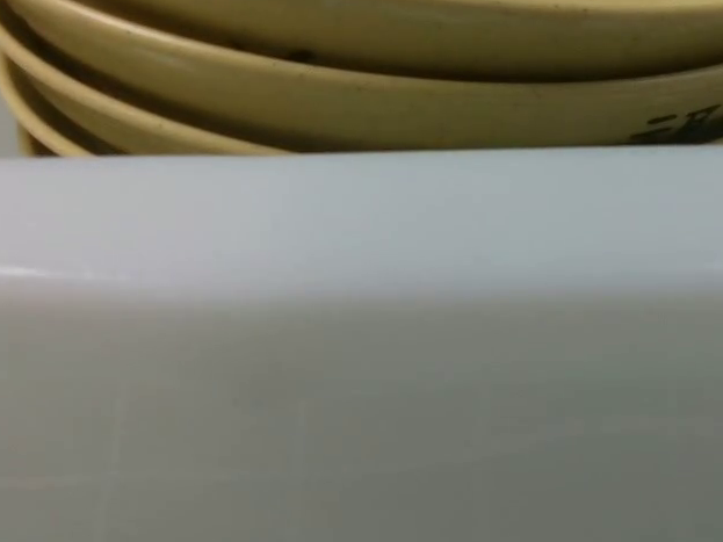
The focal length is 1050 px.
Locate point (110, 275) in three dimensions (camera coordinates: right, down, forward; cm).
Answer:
(-3.1, 0.1, 13.9)

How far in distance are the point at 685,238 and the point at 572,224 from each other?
0.015m

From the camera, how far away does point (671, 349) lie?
138 mm

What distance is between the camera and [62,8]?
0.683 ft

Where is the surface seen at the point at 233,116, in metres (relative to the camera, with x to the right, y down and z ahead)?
(-0.024, -0.029, 0.207)

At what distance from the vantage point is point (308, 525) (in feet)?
0.648

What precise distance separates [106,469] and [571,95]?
0.105 meters

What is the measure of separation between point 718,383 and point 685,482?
0.035m

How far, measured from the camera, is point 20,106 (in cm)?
23.9

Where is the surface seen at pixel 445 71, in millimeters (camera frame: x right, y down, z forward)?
(15, -37, 193)

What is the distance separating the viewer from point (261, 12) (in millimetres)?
190

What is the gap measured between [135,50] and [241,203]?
70mm

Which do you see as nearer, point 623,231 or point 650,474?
point 623,231

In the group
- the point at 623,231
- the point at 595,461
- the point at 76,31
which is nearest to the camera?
the point at 623,231

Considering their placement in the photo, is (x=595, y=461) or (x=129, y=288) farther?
(x=595, y=461)

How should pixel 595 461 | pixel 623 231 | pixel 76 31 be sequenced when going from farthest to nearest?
pixel 76 31, pixel 595 461, pixel 623 231

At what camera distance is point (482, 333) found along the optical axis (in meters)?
0.138

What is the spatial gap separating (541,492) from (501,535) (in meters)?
0.024

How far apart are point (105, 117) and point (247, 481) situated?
8.0cm

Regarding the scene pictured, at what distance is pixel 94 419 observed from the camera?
171mm

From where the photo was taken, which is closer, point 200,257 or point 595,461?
point 200,257

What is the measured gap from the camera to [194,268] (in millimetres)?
139

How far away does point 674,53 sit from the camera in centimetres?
19.7
